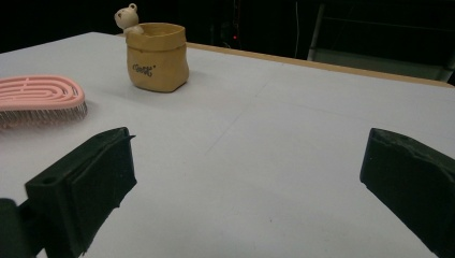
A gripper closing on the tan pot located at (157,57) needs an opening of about 7.9 centimeters.
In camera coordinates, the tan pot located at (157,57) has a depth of 29.1 centimeters.
